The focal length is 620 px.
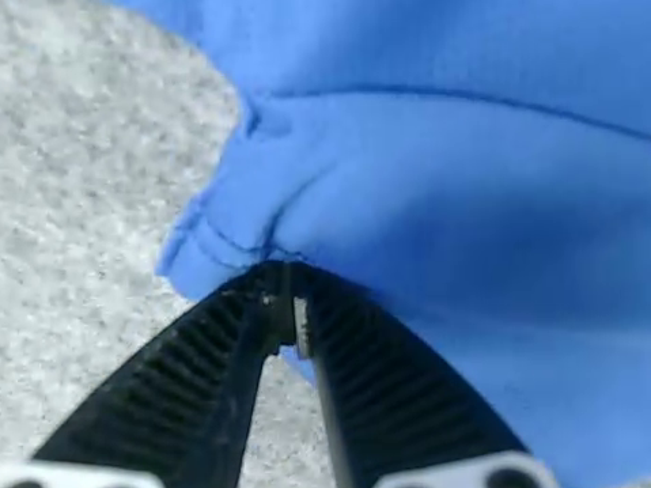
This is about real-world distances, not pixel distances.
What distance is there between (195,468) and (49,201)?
0.062 m

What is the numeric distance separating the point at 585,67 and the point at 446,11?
21mm

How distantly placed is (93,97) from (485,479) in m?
0.082

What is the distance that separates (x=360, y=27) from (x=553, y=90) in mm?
30

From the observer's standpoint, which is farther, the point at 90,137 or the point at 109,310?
the point at 109,310

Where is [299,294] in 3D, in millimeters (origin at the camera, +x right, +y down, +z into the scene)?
(-5, 10, 121)

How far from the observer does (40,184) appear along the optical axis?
0.115 metres

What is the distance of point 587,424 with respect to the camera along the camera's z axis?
0.446 feet

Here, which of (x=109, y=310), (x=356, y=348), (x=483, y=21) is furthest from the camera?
(x=109, y=310)

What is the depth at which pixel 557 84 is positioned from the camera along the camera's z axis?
8.9 centimetres

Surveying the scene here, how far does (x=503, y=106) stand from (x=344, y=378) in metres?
0.049

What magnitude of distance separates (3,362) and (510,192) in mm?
132

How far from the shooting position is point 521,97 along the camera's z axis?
0.091 meters

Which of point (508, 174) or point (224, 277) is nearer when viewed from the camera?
point (508, 174)

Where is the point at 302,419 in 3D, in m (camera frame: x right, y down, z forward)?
(-0.006, 0.043, 0.156)

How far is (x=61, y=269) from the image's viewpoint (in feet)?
0.430

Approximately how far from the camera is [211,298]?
11.4cm

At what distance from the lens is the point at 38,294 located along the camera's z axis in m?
0.138

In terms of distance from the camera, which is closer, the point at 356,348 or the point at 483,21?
the point at 483,21

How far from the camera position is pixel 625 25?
0.082 m

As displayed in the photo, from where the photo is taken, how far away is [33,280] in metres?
0.135

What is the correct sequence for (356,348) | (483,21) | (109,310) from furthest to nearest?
(109,310) → (356,348) → (483,21)

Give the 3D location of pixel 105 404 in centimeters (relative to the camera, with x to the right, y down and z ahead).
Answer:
(-3.3, 2.4, 9.3)
